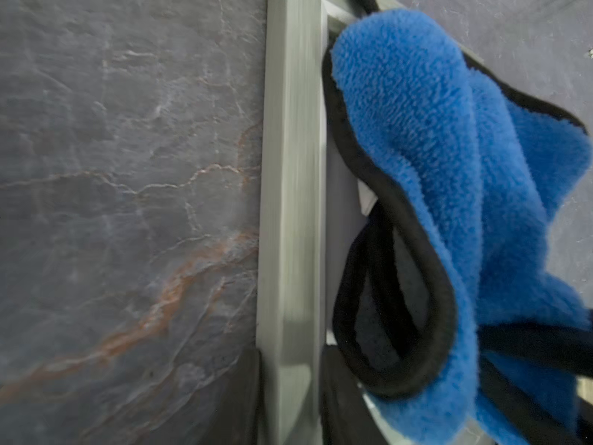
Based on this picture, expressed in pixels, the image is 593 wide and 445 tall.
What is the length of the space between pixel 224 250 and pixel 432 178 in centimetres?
7.8

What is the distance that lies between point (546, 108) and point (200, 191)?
160 mm

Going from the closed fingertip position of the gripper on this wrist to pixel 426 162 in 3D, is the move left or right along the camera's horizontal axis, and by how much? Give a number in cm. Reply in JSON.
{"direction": "right", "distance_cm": 5.0}

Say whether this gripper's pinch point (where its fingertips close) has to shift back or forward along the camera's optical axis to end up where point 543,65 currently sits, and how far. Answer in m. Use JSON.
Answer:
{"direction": "forward", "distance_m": 0.181}

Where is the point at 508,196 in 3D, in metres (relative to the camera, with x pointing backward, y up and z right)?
(-0.093, 0.009, 0.075)

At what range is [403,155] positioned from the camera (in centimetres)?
9.0

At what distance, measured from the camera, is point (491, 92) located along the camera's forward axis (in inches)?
4.00

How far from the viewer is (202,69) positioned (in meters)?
0.10

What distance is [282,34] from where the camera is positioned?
0.10 meters

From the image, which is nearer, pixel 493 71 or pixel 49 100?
pixel 49 100

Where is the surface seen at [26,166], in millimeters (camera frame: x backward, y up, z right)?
(-68, 15, -79)

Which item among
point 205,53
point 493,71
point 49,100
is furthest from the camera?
point 493,71

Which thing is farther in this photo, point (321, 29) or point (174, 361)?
point (321, 29)

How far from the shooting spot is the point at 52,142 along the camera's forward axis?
0.233 ft

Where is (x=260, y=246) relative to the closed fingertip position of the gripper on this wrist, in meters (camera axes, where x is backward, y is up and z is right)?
(-0.005, 0.040, -0.009)

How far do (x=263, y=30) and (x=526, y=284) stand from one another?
5.43 inches

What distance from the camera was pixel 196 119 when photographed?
9.3 cm

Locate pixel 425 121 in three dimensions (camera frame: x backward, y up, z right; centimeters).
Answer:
(-8.7, 3.2, 4.4)

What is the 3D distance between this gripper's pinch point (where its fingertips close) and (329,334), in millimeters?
26

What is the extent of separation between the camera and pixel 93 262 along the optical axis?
75 millimetres

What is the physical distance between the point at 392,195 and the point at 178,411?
10.0cm

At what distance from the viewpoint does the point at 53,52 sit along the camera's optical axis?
72 mm

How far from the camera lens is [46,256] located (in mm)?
69

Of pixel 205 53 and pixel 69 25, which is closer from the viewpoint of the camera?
pixel 69 25

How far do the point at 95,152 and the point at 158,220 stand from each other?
28 millimetres

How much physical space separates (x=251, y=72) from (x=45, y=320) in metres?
0.11

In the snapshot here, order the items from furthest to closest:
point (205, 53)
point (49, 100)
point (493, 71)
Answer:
point (493, 71), point (205, 53), point (49, 100)
